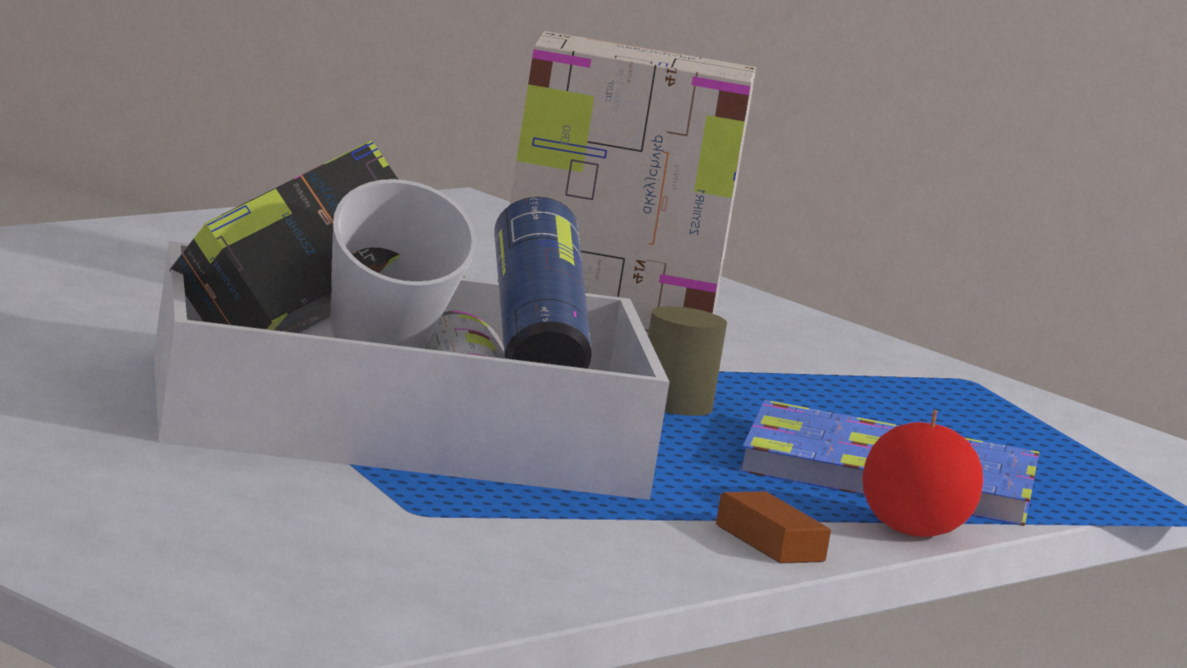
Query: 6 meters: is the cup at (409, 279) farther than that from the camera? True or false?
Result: false
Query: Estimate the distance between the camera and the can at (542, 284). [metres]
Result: 2.69 meters
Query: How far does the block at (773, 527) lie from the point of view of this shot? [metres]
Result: 2.60 meters
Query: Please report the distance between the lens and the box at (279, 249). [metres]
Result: 2.70 meters
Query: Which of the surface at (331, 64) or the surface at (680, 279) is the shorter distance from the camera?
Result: the surface at (680, 279)
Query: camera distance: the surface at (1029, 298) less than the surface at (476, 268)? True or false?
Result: false
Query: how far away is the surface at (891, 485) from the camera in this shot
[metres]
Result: 2.66 meters
